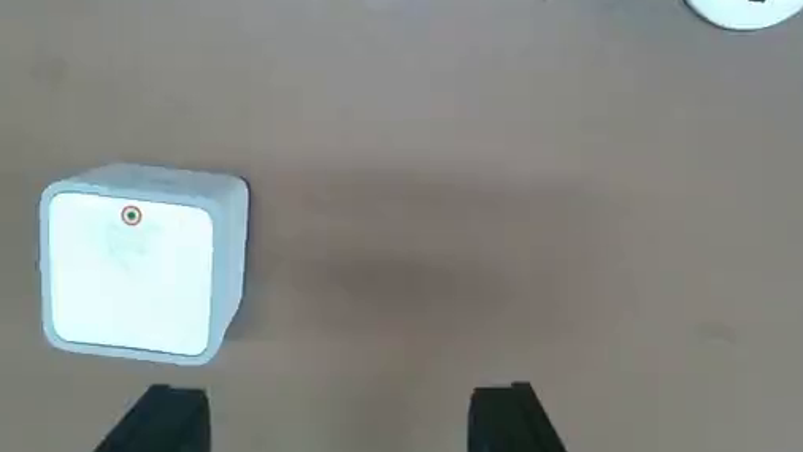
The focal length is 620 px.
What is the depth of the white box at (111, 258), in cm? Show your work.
True size: about 17.1 cm
Endpoints: (40, 251), (242, 273)
Apparent size = sqrt((242 - 40)^2 + (273 - 251)^2) = 203 px
Depth = focal length * true size / apparent size = 620 * 17.1 / 203 = 52.2 cm
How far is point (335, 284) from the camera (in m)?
0.630
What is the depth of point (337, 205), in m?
0.609
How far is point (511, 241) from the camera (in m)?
0.616
